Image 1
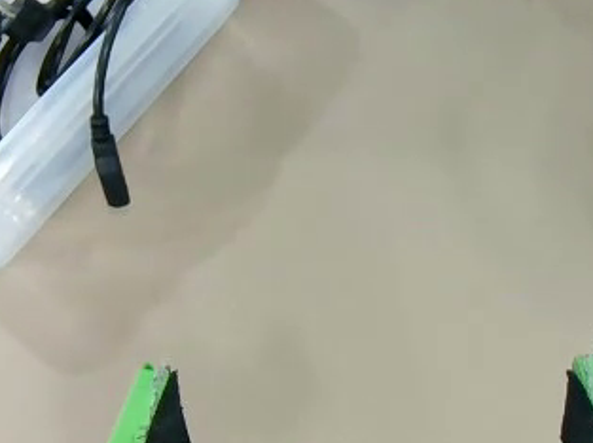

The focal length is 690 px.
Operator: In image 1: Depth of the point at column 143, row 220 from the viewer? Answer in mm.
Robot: 482
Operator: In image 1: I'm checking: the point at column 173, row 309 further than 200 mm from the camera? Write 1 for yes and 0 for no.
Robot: 1
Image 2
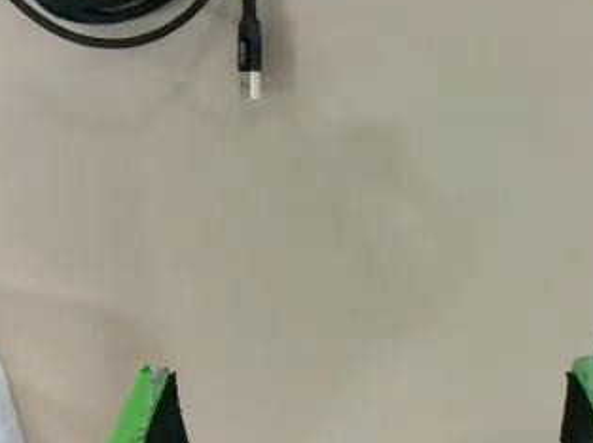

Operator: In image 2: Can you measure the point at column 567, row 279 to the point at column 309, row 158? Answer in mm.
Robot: 135
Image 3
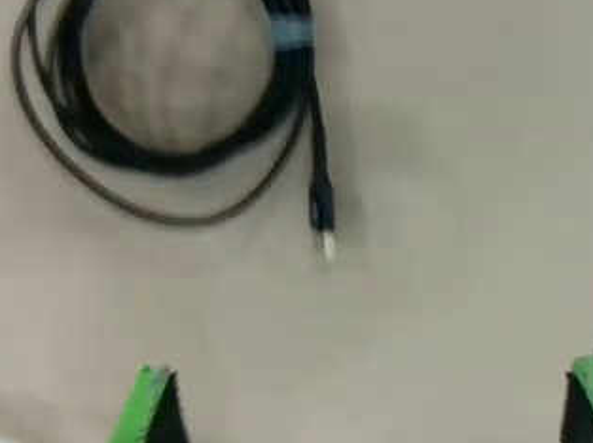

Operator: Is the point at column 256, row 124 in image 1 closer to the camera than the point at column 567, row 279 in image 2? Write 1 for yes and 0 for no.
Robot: 0
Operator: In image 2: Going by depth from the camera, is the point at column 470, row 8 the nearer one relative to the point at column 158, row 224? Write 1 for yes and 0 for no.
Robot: 1
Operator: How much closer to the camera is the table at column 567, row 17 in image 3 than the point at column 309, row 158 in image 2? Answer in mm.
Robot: 52
